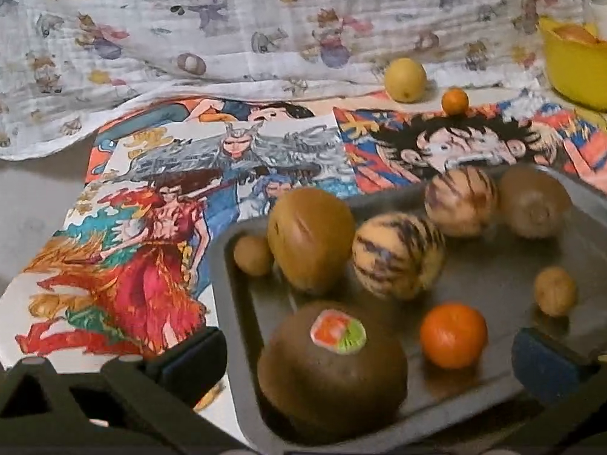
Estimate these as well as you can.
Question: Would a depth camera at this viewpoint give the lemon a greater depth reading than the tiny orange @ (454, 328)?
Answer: yes

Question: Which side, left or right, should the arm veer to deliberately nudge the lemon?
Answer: right

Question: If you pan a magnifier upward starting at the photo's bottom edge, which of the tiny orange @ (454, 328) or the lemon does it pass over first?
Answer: the tiny orange

